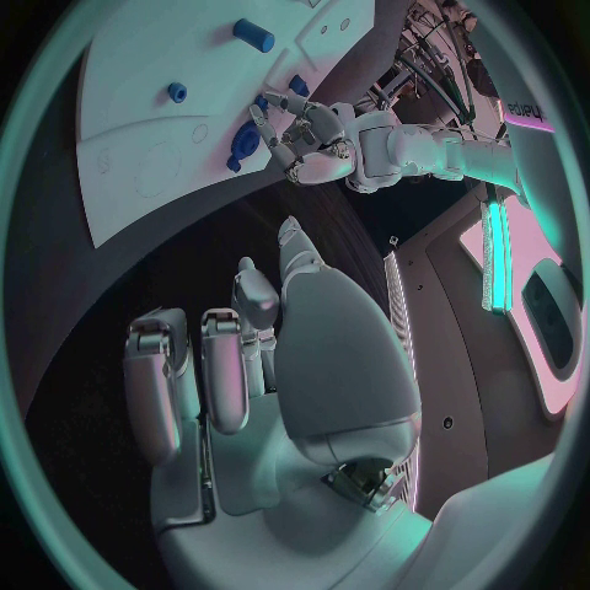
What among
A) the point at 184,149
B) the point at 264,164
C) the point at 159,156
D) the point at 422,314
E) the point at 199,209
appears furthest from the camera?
the point at 422,314

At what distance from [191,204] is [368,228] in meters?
3.181

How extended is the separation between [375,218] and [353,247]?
139.7 centimetres

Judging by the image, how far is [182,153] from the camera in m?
0.152

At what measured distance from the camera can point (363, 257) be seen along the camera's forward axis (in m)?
2.000

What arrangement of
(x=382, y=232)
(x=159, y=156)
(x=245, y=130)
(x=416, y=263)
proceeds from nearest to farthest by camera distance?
(x=159, y=156) < (x=245, y=130) < (x=416, y=263) < (x=382, y=232)

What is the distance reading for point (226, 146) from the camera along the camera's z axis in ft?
0.698

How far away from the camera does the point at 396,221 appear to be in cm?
261.2

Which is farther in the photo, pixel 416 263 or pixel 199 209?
pixel 416 263

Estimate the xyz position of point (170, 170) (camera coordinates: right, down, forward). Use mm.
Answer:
(-151, -125, 154)

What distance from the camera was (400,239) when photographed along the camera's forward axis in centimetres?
275.4

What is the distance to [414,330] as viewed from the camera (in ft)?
5.801

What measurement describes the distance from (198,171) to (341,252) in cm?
144.4

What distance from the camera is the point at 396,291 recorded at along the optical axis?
2348 millimetres

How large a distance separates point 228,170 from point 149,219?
15.7cm

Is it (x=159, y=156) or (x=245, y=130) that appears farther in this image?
(x=245, y=130)

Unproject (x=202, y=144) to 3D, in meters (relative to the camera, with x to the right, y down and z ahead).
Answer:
(-0.118, -0.160, 0.169)

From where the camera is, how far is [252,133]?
8.58 inches

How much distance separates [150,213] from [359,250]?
2.156 m

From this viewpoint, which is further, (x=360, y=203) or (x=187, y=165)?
(x=360, y=203)

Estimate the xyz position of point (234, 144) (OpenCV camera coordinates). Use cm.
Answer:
(-9.0, -19.2, 21.5)

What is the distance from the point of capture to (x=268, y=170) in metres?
0.477

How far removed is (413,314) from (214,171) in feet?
8.199
